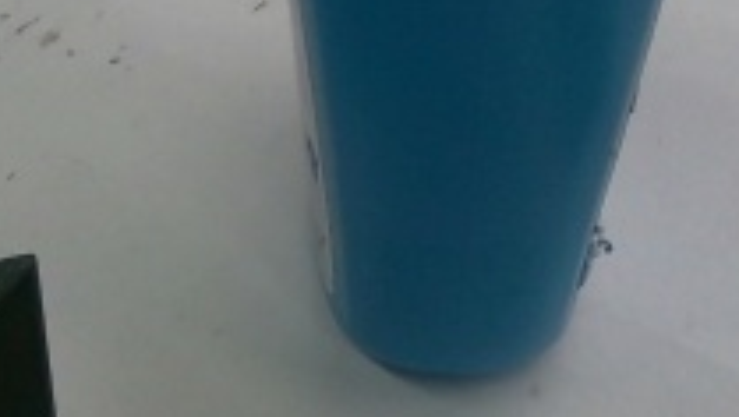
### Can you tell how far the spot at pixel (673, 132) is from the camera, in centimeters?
Around 17.3 cm

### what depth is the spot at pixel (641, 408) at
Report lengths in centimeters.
Around 13.2 cm

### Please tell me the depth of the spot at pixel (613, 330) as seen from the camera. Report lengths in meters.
Around 0.142 m

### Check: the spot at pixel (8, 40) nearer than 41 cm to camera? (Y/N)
Y

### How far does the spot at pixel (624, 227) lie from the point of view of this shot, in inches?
Around 6.2 in

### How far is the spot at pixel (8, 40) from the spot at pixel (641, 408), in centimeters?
Around 18.0 cm

